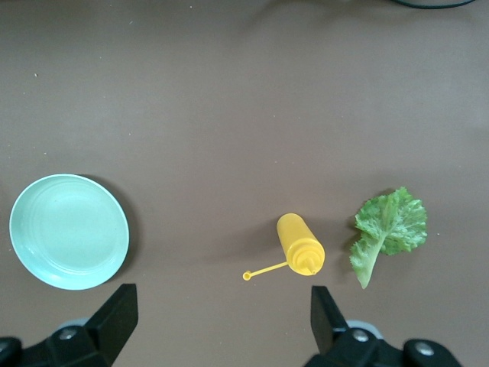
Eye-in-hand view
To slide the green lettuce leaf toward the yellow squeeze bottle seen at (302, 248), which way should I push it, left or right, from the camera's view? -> left
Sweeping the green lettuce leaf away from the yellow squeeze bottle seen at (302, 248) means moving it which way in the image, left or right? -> right
